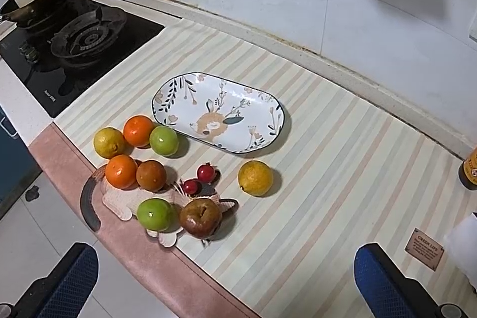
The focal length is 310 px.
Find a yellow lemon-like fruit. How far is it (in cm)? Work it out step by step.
Location: (254, 175)
Edges: (243, 165), (268, 190)
Apparent size = sqrt((268 - 243)^2 + (190 - 165)^2) = 35 px
Physical size: about 5.8 cm
Distance from the camera = focal length * physical size / apparent size = 310 * 5.8 / 35 = 51.4 cm
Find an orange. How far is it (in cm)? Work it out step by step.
Location: (137, 130)
Edges: (132, 145), (145, 115)
Apparent size = sqrt((145 - 132)^2 + (145 - 115)^2) = 33 px
Physical size: about 6.3 cm
Distance from the camera = focal length * physical size / apparent size = 310 * 6.3 / 33 = 59.2 cm
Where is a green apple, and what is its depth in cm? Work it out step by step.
Location: (154, 213)
Edges: (152, 230), (158, 198)
Apparent size = sqrt((158 - 152)^2 + (230 - 198)^2) = 33 px
Physical size: about 5.4 cm
Distance from the camera = focal length * physical size / apparent size = 310 * 5.4 / 33 = 50.7 cm
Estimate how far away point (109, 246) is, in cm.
50.5
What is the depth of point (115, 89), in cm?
70.4
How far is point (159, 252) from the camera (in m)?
0.491
